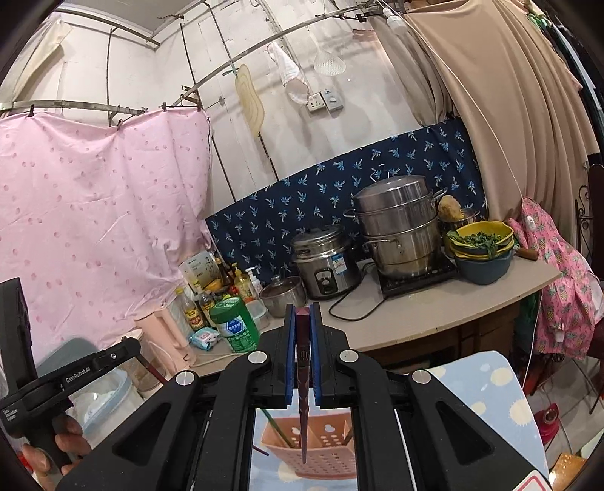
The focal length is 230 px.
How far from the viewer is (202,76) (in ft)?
3.551

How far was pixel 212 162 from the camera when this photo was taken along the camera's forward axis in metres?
1.255

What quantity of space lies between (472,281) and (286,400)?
0.794m

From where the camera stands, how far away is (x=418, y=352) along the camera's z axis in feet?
2.192

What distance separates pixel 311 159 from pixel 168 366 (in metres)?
1.123

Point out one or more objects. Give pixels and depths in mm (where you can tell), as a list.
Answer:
- pink perforated basket [321, 453]: 240 mm
- blue spotted tablecloth [487, 382]

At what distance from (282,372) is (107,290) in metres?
0.883

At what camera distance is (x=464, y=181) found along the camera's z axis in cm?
81.5

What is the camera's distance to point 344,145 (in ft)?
3.579

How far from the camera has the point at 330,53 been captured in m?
0.773

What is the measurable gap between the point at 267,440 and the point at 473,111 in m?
1.259

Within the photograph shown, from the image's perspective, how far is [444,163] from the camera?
33.96 inches

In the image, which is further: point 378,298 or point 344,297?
point 344,297

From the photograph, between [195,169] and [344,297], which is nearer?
[344,297]

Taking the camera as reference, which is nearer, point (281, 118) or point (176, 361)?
point (176, 361)

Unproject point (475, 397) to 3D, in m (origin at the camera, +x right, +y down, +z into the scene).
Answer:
(0.341, 0.284, 0.303)

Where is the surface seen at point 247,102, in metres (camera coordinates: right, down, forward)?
(-0.260, -0.700, 0.901)

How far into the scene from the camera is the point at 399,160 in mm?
950
